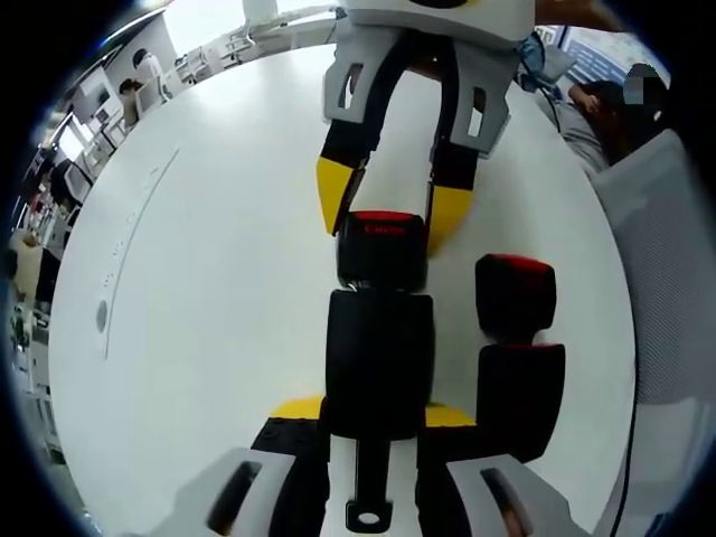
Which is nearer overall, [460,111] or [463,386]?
[460,111]

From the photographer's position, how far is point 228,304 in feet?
0.475

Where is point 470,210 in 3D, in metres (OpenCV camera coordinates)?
(0.078, -0.059, 0.163)

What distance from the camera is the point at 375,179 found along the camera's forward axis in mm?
173

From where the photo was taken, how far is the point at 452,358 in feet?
0.434

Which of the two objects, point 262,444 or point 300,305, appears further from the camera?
point 300,305

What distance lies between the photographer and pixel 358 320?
11.0 cm

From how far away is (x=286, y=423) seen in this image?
7.6cm

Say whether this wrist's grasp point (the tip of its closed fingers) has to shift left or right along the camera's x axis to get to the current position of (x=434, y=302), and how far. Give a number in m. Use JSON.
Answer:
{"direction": "right", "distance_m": 0.037}

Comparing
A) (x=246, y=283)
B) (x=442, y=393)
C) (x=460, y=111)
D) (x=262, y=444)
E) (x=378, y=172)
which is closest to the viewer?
(x=262, y=444)

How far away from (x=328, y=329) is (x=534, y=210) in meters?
0.196

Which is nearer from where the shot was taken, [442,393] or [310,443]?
[310,443]

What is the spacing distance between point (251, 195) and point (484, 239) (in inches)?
7.53

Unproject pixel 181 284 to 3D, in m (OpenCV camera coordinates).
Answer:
(-0.154, -0.002, 0.150)

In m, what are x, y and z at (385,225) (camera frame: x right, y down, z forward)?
(0.009, -0.035, 0.131)

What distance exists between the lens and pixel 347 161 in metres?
0.115

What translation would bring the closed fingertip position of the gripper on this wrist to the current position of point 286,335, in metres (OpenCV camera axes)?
(-0.054, -0.029, 0.023)

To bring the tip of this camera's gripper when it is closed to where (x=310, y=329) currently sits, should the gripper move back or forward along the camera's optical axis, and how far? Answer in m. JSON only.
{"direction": "forward", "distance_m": 0.024}

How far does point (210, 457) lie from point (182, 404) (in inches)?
1.79

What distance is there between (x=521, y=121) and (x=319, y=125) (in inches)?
10.69

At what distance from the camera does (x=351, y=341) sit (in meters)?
0.107

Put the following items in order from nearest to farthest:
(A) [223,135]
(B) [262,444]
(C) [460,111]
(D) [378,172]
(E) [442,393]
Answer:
(B) [262,444] < (C) [460,111] < (E) [442,393] < (D) [378,172] < (A) [223,135]

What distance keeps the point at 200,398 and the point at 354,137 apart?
197 mm

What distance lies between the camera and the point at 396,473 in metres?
0.111

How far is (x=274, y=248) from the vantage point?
156mm

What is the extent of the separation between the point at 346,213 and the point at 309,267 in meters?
0.043

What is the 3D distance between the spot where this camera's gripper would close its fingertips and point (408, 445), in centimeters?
4.2
